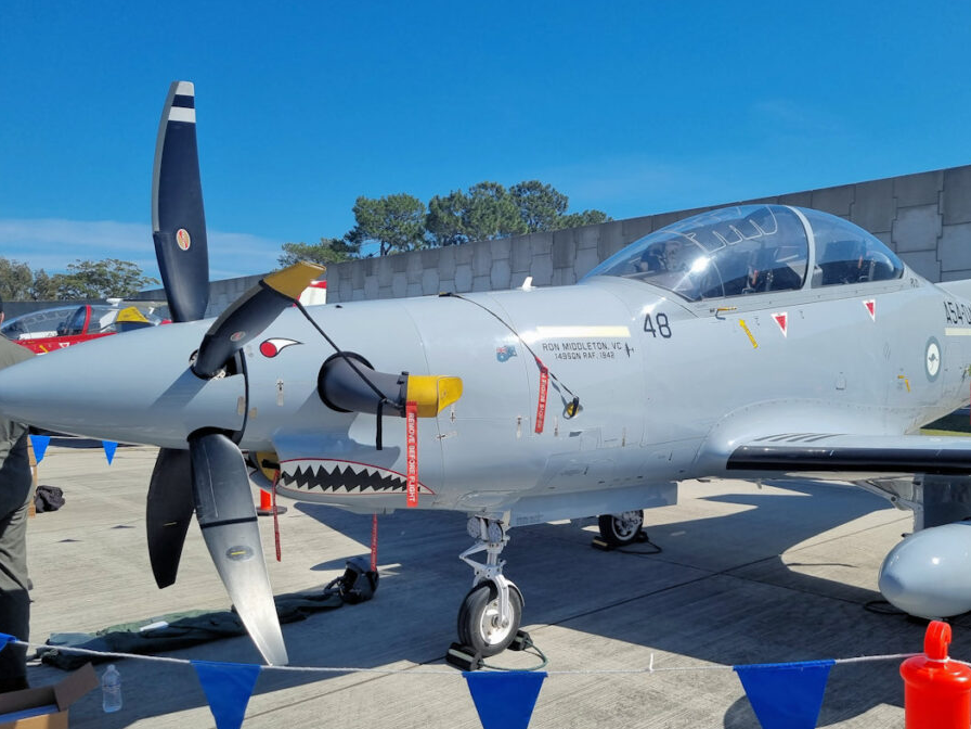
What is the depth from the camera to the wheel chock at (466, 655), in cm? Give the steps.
Opposite edges: (447, 650), (482, 668)
Physical span across the line of sight ≈ 23.4 cm
Apparent span = sqrt((482 - 447)^2 + (668 - 650)^2) = 39 px
Focal length ≈ 770 px
Depth = focal length * physical span / apparent span = 770 * 23.4 / 39 = 462.0 cm
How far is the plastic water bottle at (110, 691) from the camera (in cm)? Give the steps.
Opposite edges: (109, 664), (113, 712)
Physical span across the line of sight ≈ 25.6 cm
Apparent span = sqrt((113 - 109)^2 + (712 - 664)^2) = 48 px
Depth = focal length * physical span / apparent span = 770 * 25.6 / 48 = 410.7 cm
